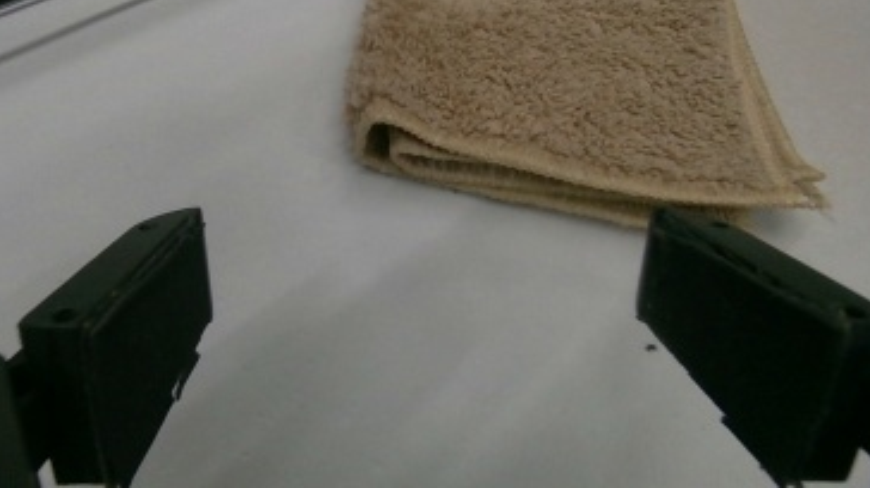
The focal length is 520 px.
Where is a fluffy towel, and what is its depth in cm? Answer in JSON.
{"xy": [558, 89], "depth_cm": 14.7}
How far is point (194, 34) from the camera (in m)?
0.172
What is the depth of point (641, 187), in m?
0.134
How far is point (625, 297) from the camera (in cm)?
13.5
